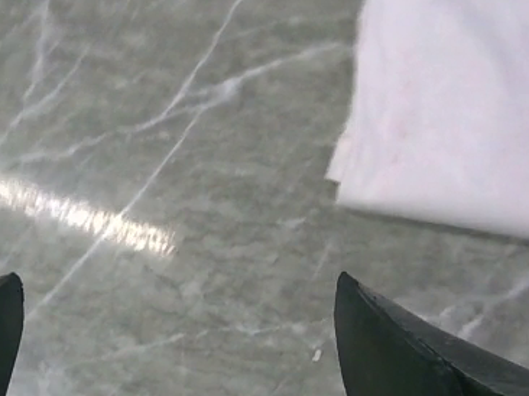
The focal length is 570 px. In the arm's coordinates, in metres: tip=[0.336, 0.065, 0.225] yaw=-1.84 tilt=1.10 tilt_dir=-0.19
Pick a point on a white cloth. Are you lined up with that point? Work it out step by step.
White cloth: pixel (497, 117)
Where the gripper would land if lowered vertically: (239, 322)
Offset right in the image: about 0.155 m
Offset up in the image: about 0.116 m
Image right, in the arm's axes = (cos(yaw), sin(yaw)) = (cos(-1.84), sin(-1.84)) = (-0.266, -0.964)
Image up, in the arm's axes = (-sin(yaw), cos(yaw)) = (0.964, -0.266)
Move = offset right * image right + offset up * image up = 0.155 * (-0.266, -0.964) + 0.116 * (0.964, -0.266) = (0.071, -0.180) m
Goal = tip + move = (0.336, 0.065) + (0.071, -0.180) = (0.407, -0.115) m
Length of the move = sqrt(0.071^2 + (-0.180)^2) = 0.193 m
Lined up (within 0.02 m)? 0.193 >= 0.02, so no
